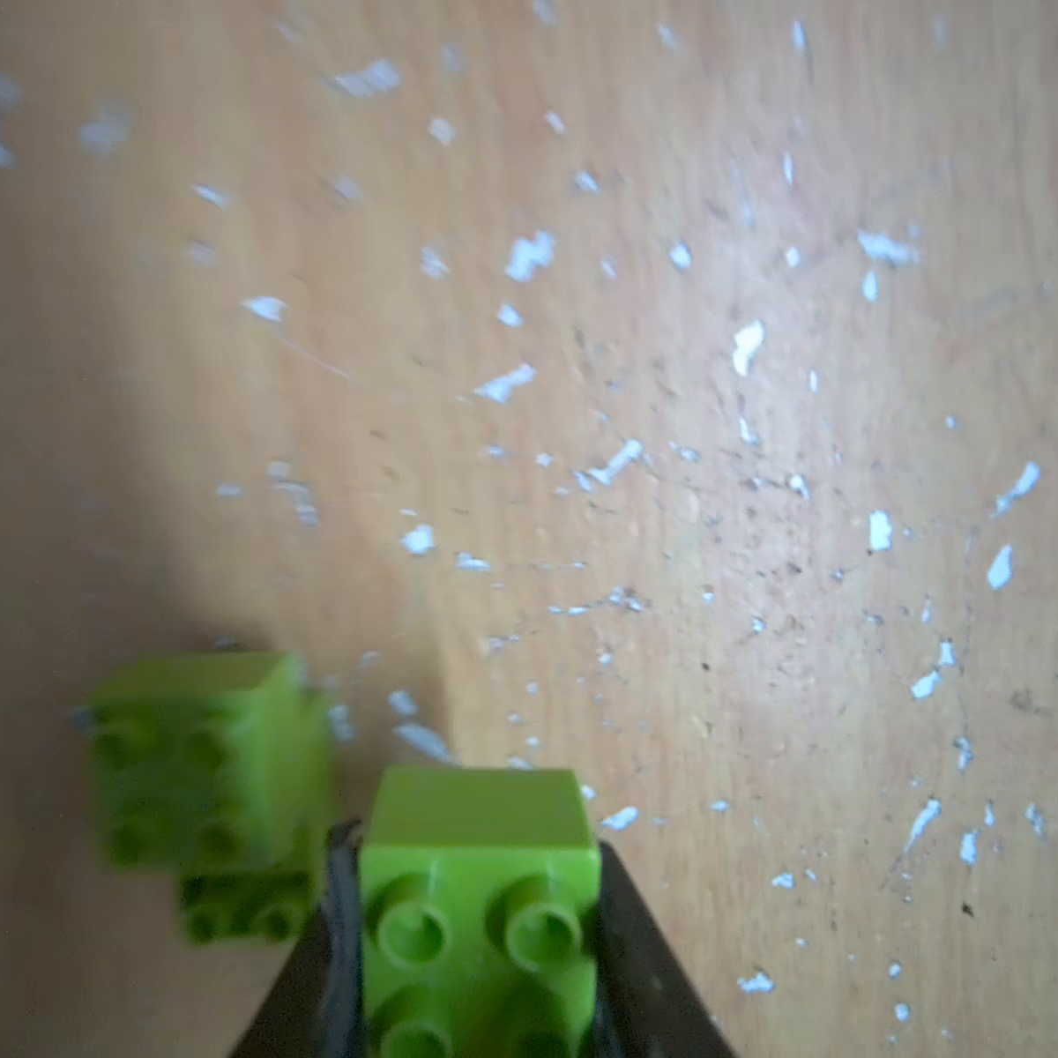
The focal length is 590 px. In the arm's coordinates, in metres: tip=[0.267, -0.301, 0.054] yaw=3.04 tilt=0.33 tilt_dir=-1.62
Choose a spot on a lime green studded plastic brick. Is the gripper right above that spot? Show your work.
Lime green studded plastic brick: at (480, 853)
Spot straight below the gripper: (469, 872)
Error right in the picture ≈ 0.001 m
Error up in the picture ≈ 0.017 m
Picture right, in the arm's axes = (cos(yaw), sin(yaw)) = (cos(3.04), sin(3.04)) = (-0.995, 0.101)
Picture up, in the arm's axes = (-sin(yaw), cos(yaw)) = (-0.101, -0.995)
Move = error right × picture right + error up × picture up = 0.001 × (-0.995, 0.101) + 0.017 × (-0.101, -0.995) = (-0.003, -0.017) m
New position = tip + move = (0.267, -0.301) + (-0.003, -0.017) = (0.264, -0.318) m
Length of the move = √((-0.003)² + (-0.017)²) = 0.017 m
Lined up (within 0.02 m)? 0.017 < 0.02, so yes
